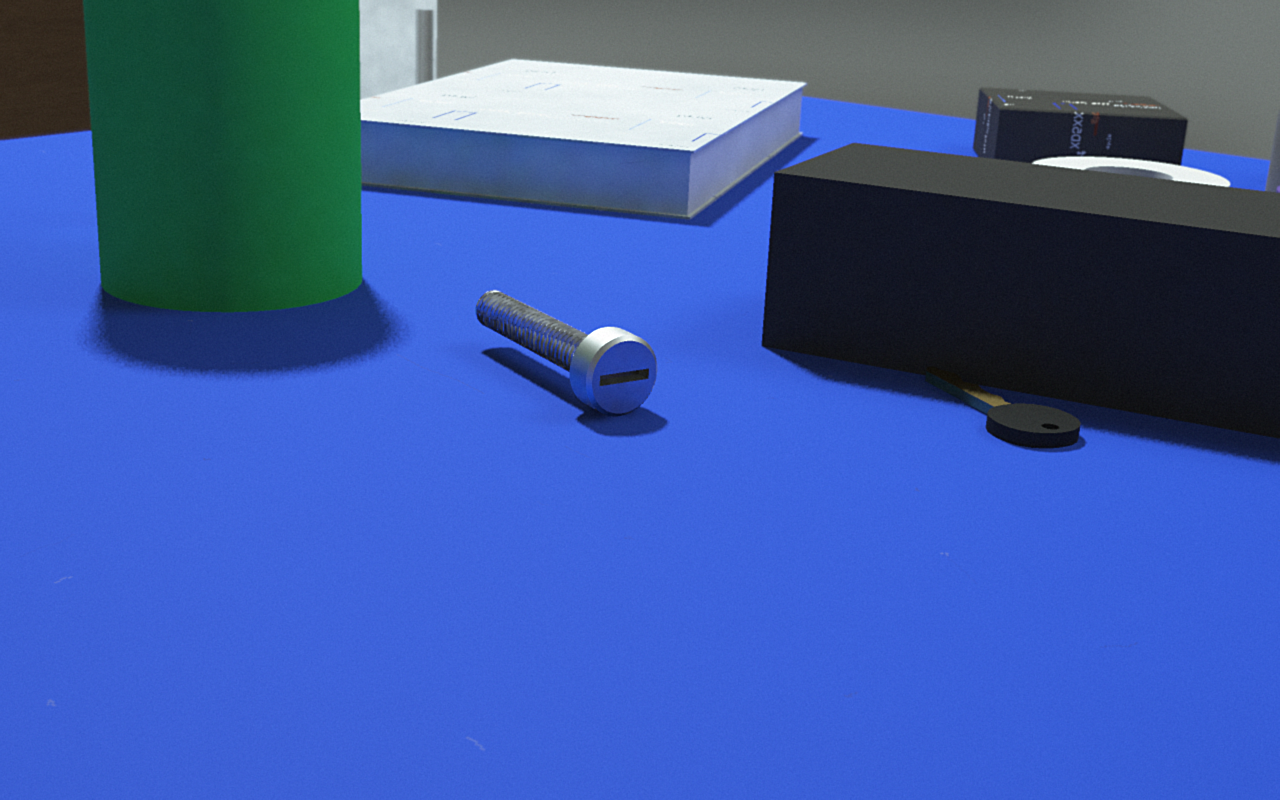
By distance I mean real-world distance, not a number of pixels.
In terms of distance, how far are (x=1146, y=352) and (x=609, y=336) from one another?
12.8cm

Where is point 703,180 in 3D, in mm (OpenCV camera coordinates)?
(23, -81, 584)

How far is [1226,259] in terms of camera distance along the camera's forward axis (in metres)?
0.358

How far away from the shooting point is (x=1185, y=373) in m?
0.369

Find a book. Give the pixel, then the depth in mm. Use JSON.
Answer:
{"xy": [578, 136], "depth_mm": 575}

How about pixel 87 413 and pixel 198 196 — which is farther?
pixel 198 196

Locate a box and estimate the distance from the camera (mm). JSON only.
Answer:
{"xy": [1076, 126], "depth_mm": 671}

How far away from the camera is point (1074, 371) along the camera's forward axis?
0.380 m

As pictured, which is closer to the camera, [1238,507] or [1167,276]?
[1238,507]

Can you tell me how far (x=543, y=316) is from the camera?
38.1 centimetres

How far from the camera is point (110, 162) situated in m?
0.420

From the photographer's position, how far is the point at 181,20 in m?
0.398

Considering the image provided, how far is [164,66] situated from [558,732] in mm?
247

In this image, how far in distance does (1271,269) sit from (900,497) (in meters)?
0.108

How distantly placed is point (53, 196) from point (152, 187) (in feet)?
0.526

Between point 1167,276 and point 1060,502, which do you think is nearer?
point 1060,502

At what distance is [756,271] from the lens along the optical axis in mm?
495

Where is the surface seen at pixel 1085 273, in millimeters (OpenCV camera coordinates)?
(105, -30, 373)

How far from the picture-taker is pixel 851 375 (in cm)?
39.5
